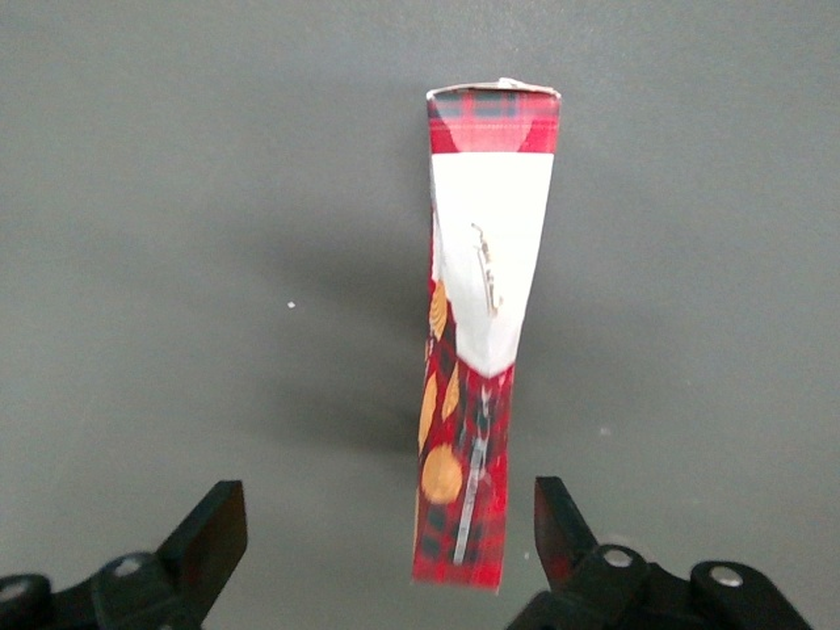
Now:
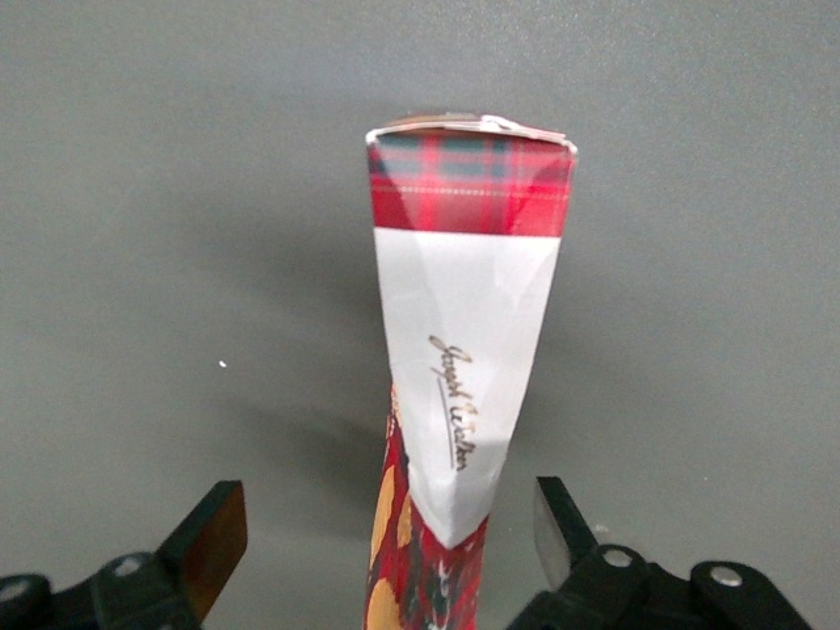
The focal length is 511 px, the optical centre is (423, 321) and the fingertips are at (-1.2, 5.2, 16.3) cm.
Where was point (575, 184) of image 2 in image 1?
[568, 141]
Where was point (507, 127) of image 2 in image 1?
[515, 85]
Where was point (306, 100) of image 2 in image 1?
[358, 87]
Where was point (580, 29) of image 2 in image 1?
[566, 20]
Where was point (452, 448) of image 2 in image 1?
[488, 301]
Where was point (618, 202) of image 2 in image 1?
[603, 154]
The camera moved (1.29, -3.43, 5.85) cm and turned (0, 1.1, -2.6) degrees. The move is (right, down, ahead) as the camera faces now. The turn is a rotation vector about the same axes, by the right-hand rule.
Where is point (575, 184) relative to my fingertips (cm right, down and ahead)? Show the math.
Match in image 1: (568, 141)
Lens distortion: small
With the camera's turn undone = (568, 141) rotated by (0, -1.1, 2.6) degrees = (565, 148)
Shift in y = 148 - 184 = -36 px
Pixels from centre = 148 - 321 = -173 px
Depth = (focal length * move down - pixels from centre * move ahead) / shift = (511 * (-3.43) - (-173) * 5.85) / (-36) = (-1752.73 - (-1012.05)) / (-36) = -740.68 / (-36) = 20.6 cm
Right of the camera = (x - centre x) * depth / focal length = (575 - 423) * 20.6 / 511 = 6.1 cm
Down from the camera = (y - centre y) * depth / focal length = (184 - 321) * 20.6 / 511 = -5.5 cm
From the fingertips = (right, down, depth) - fingertips = (6.1, -5.5, 20.6) - (-1.2, 5.2, 16.3) = (7.3, -10.7, 4.3) cm
Is that point where the fingertips would close? no
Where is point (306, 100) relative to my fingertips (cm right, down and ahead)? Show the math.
Match in image 1: (358, 87)
Lens distortion: small
With the camera's turn undone = (358, 87) rotated by (0, -1.1, 2.6) degrees = (359, 83)
Shift in x = 359 - 306 = 53 px
Pixels from centre = 359 - 423 = -64 px
Depth = (focal length * move right - pixels from centre * move ahead) / shift = (511 * 1.29 - (-64) * 5.85) / 53 = (659.19 - (-374.4)) / 53 = 1033.59 / 53 = 19.5 cm
Right of the camera = (x - centre x) * depth / focal length = (306 - 423) * 19.5 / 511 = -4.5 cm
Down from the camera = (y - centre y) * depth / focal length = (100 - 321) * 19.5 / 511 = -8.4 cm
From the fingertips = (right, down, depth) - fingertips = (-4.5, -8.4, 19.5) - (-1.2, 5.2, 16.3) = (-3.3, -13.6, 3.2) cm
Is that point where the fingertips would close? no
